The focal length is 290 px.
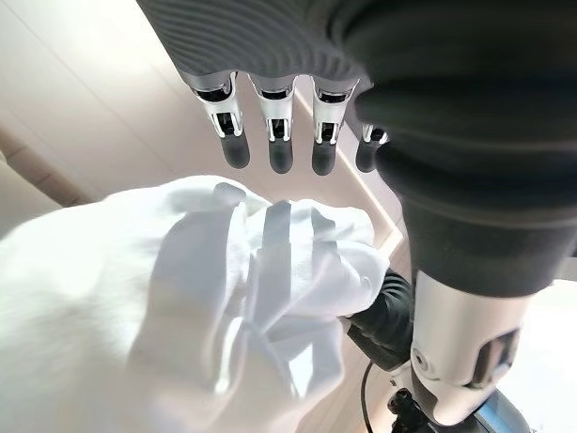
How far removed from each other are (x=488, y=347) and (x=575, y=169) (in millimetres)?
50

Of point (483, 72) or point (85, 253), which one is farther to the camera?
point (85, 253)

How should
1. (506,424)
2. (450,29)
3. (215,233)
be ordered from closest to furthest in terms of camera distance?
(450,29) < (215,233) < (506,424)

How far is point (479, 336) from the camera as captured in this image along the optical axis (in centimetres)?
7.3

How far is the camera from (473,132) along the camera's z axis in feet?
0.158

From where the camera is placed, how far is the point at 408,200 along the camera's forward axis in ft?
0.214

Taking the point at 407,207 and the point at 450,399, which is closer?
the point at 407,207

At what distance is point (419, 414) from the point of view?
0.215 m

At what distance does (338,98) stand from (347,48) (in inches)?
2.73

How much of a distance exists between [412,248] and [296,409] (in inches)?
3.33

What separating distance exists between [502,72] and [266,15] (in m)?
0.048

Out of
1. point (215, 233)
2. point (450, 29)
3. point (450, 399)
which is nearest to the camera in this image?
point (450, 29)

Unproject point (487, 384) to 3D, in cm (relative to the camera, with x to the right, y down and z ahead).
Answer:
(6.1, 5.1, 8.5)

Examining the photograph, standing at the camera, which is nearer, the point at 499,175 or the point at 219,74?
the point at 499,175

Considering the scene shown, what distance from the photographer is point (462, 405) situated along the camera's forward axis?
0.307ft

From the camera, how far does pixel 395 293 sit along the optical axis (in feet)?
0.726

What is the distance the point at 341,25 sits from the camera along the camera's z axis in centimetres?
6.0

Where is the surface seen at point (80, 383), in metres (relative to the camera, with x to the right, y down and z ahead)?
(-0.053, 0.043, 0.074)

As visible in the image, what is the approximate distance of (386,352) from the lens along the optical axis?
228 millimetres

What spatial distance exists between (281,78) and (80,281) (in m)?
0.090

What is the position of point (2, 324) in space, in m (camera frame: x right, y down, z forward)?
(-0.073, 0.028, 0.075)

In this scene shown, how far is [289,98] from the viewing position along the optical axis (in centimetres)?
14.8
